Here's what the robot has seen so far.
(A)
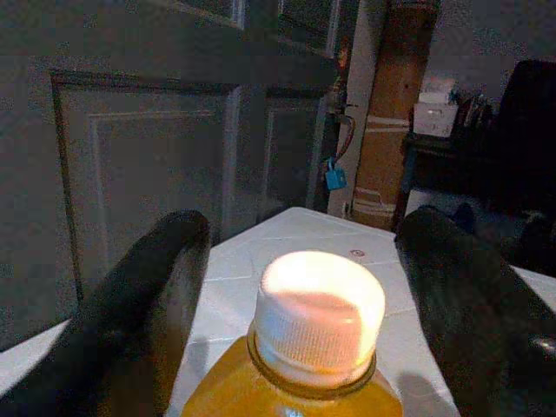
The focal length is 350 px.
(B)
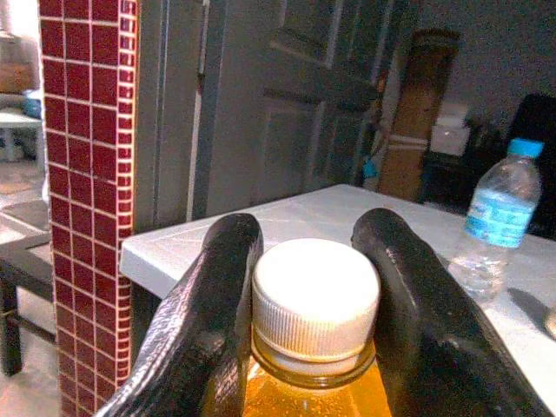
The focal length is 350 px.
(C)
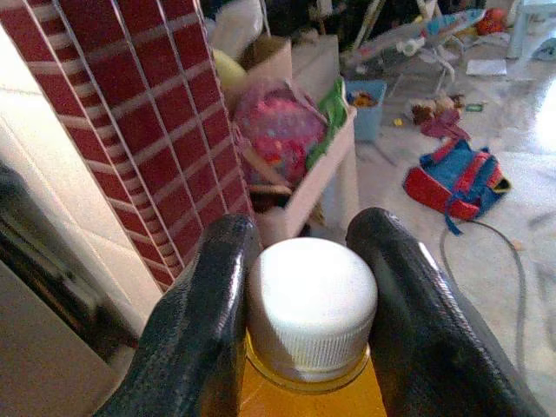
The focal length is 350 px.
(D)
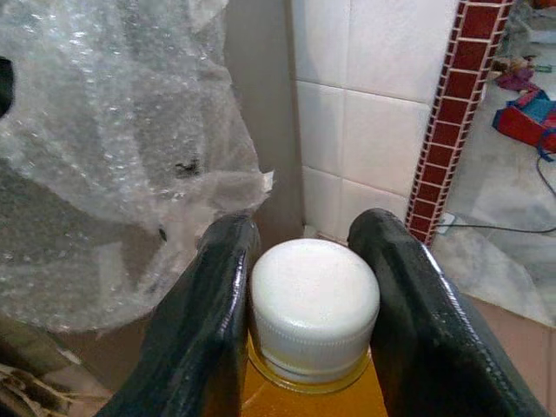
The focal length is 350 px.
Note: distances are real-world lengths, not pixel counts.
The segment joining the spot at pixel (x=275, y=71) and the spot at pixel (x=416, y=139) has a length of 0.31 m.
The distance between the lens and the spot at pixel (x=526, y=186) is 1.16 m.
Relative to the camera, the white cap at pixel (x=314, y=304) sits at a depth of 0.07 m.
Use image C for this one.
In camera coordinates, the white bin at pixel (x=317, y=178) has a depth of 0.78 m.
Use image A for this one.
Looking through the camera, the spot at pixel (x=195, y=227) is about 0.09 m away.
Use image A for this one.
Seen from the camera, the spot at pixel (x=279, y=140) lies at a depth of 0.65 m.
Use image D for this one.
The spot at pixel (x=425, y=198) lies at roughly 0.78 m from the camera.
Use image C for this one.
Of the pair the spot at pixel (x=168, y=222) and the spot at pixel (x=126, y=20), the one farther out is the spot at pixel (x=168, y=222).
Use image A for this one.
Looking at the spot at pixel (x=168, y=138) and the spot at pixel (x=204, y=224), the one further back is the spot at pixel (x=168, y=138).
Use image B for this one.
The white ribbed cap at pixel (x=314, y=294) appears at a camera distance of 0.07 m.
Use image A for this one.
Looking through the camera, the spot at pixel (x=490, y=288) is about 0.07 m away.
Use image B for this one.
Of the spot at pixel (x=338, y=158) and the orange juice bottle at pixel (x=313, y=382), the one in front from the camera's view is the orange juice bottle at pixel (x=313, y=382).
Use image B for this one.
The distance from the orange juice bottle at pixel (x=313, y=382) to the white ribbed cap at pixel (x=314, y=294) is 0.02 m.
